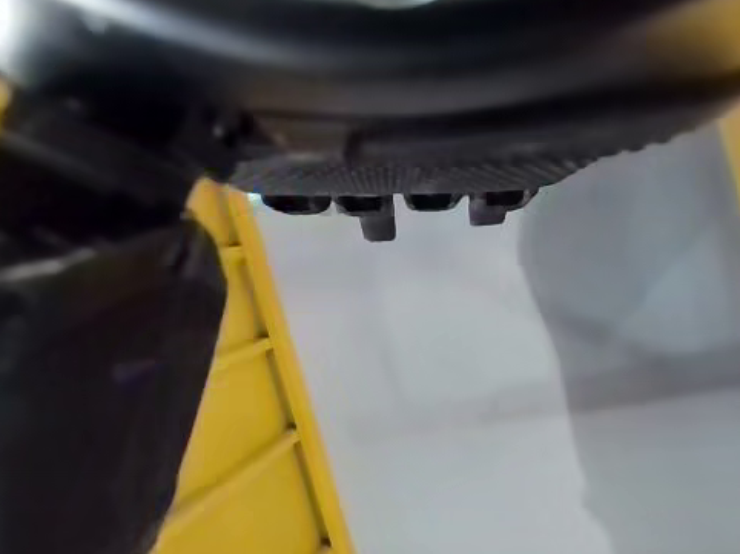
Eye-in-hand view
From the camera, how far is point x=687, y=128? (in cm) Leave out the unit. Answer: 6.2
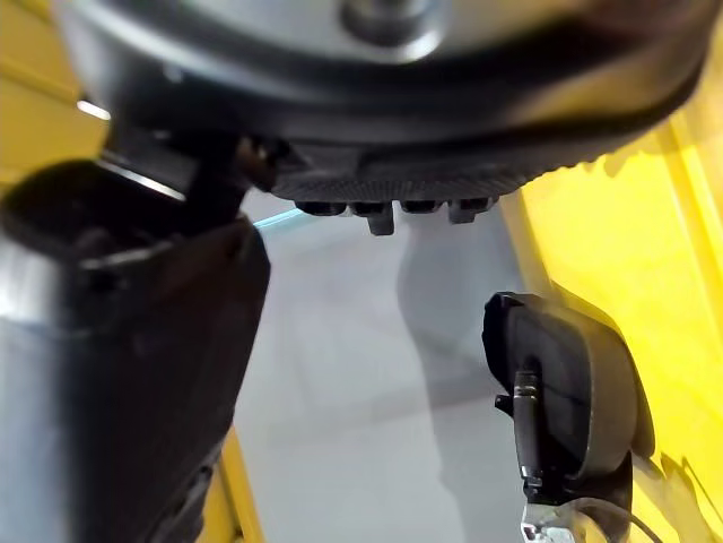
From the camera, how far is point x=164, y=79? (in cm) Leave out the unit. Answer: 4.8
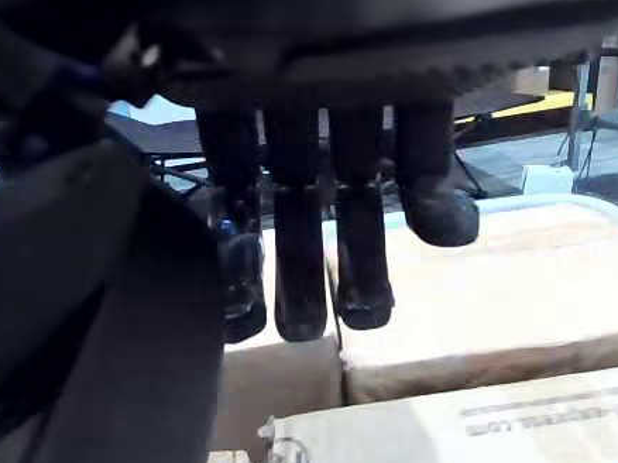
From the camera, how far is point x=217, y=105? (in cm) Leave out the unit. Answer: 7.1
